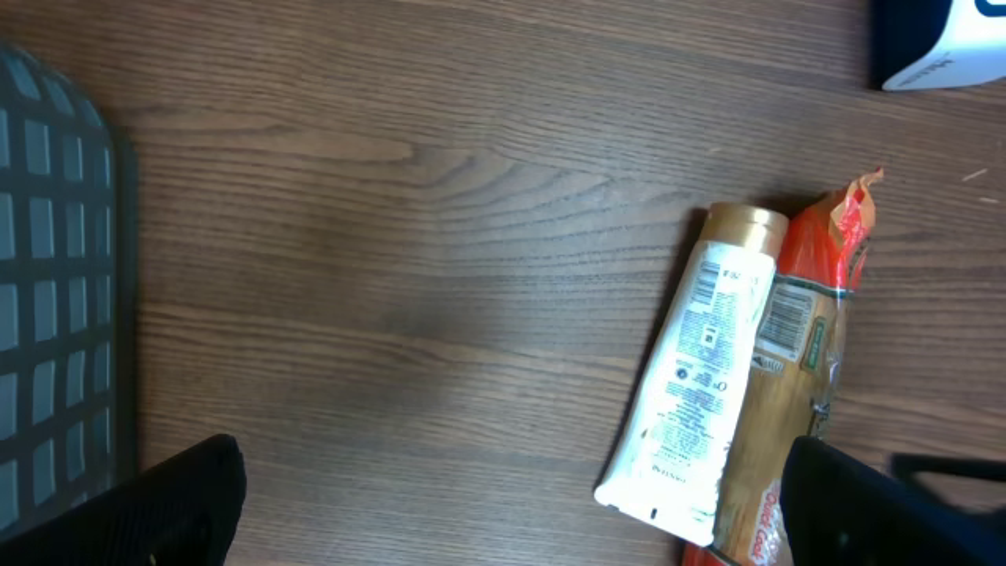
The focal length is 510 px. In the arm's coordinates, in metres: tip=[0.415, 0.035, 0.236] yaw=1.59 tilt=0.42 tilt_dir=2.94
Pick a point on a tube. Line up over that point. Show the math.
Tube: pixel (657, 485)
Where the gripper would land: (468, 320)
Gap right in the image ≈ 0.121 m
Gap up in the image ≈ -0.104 m
Image right, in the arm's axes = (cos(yaw), sin(yaw)) = (cos(1.59), sin(1.59)) = (-0.019, 1.000)
Image up, in the arm's axes = (-sin(yaw), cos(yaw)) = (-1.000, -0.019)
Move = gap right × image right + gap up × image up = 0.121 × (-0.019, 1.000) + (-0.104) × (-1.000, -0.019) = (0.102, 0.123) m
New position = tip + move = (0.415, 0.035) + (0.102, 0.123) = (0.517, 0.158) m
Length of the move = √(0.102² + 0.123²) = 0.160 m
Already lined up (within 0.02 m)? 0.160 ≥ 0.02, so no
